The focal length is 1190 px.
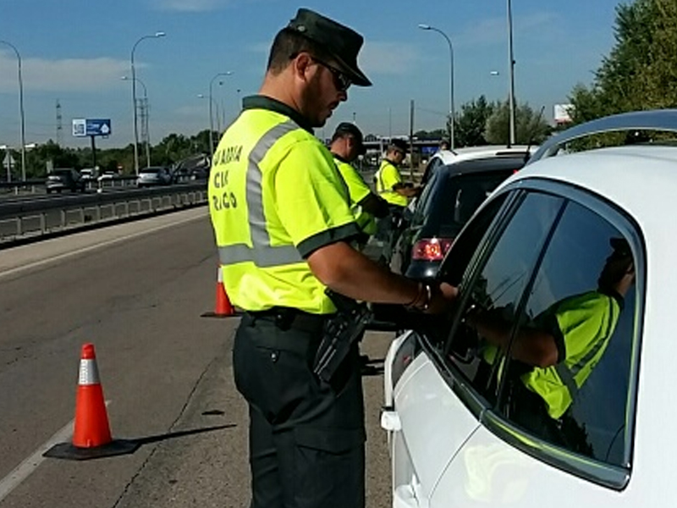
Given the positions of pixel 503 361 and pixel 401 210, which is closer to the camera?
pixel 503 361

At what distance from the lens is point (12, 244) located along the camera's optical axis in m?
26.5

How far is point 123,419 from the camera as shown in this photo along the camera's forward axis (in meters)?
8.12

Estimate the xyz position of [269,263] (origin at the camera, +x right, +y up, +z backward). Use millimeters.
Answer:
(-197, -28, -3402)

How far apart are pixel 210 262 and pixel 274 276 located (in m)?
18.1

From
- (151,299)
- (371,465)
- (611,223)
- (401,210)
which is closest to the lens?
(611,223)

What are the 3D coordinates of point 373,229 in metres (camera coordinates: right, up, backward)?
(0.14, 0.10, -4.85)

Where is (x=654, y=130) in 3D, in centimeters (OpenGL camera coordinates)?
(71, 28, -266)

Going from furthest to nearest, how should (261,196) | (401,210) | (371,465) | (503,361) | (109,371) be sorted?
(401,210) → (109,371) → (371,465) → (261,196) → (503,361)

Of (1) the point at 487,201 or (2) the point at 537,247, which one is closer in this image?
(2) the point at 537,247

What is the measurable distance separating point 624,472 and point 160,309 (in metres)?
12.8

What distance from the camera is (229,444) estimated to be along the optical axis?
735 cm

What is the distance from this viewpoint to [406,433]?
10.4 feet

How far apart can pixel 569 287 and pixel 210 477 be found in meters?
4.20

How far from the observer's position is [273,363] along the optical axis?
3377mm

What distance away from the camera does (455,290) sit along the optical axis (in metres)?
3.66

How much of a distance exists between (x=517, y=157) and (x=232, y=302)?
6390mm

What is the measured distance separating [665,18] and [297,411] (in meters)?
18.4

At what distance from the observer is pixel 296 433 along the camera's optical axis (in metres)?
3.35

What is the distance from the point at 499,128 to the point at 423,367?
67887mm

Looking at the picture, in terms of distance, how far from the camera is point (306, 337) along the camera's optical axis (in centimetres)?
337

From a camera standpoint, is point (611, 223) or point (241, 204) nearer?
point (611, 223)

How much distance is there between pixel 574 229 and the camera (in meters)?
2.57
